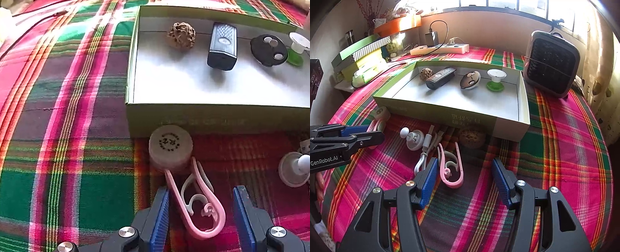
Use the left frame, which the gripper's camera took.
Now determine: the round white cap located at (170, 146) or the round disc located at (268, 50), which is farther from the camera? The more distant is the round disc.
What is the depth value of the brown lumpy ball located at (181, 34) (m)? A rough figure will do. It's roughly 0.19 meters from the lens.
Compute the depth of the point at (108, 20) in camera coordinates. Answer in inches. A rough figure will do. It's about 10 inches away.
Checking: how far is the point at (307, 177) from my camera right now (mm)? I'd estimate 117 millimeters.
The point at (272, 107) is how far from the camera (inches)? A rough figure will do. The depth is 5 inches.
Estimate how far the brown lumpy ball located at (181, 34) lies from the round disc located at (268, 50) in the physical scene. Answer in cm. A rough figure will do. 10 centimeters or so.
